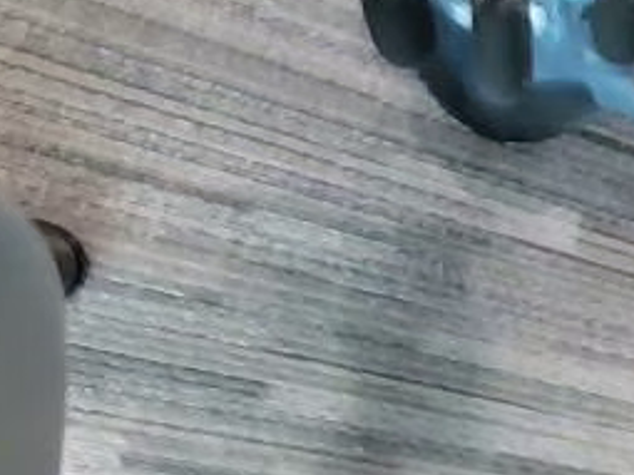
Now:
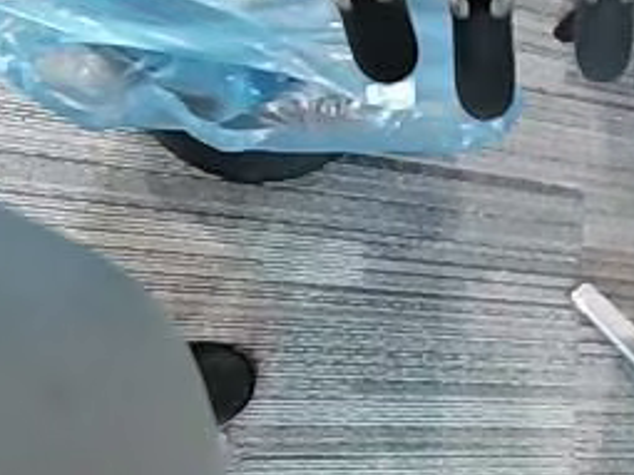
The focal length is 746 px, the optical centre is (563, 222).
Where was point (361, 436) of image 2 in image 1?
[550, 392]
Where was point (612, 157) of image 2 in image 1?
out of view
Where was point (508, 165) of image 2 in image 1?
out of view
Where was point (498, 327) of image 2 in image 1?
out of view
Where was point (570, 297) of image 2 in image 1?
out of view
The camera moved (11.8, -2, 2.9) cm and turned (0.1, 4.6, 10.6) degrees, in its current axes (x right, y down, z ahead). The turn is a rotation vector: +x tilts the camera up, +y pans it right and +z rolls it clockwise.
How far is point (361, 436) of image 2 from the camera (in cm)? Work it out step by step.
Match in image 1: (550, 392)
Lens distortion: small
With the camera's turn undone = (550, 392) rotated by (-0.1, -4.6, -10.6) degrees = (522, 399)
Parallax in x = 522 - 361 = 161 px
Pixels from centre = 522 - 563 = -41 px
Depth = (focal length * move right - pixels from centre * move ahead) / parallax = (746 * 11.8 - (-41) * 2.9) / 161 = (8802.8 - (-118.9)) / 161 = 8921.7 / 161 = 55.4 cm
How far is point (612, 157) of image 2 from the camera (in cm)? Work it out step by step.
Match in image 1: out of view, so can't triangulate
Depth ≈ 67.8 cm
